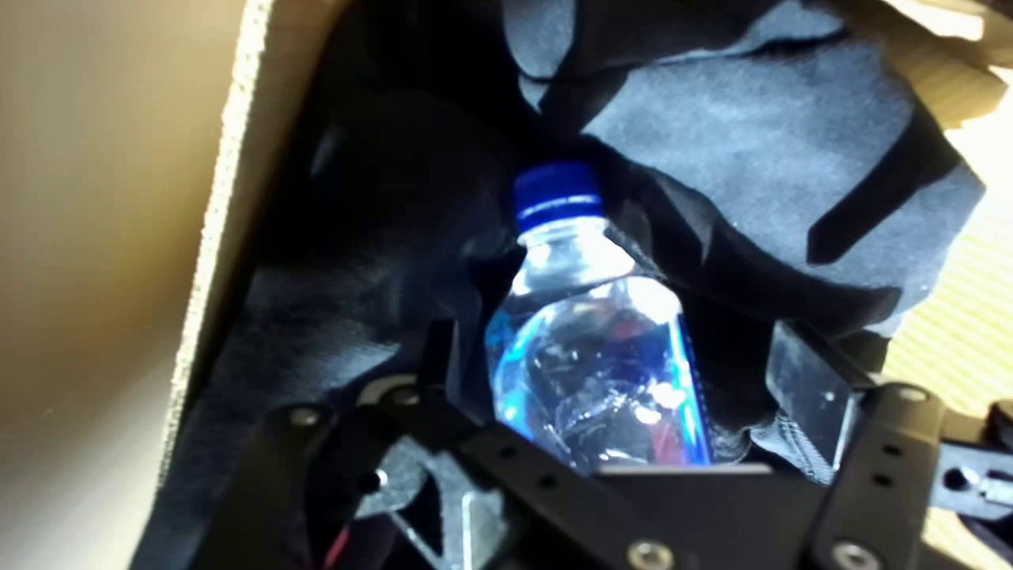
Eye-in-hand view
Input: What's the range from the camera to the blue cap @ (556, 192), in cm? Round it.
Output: About 17 cm from the camera.
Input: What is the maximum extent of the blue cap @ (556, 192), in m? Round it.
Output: Roughly 0.03 m.
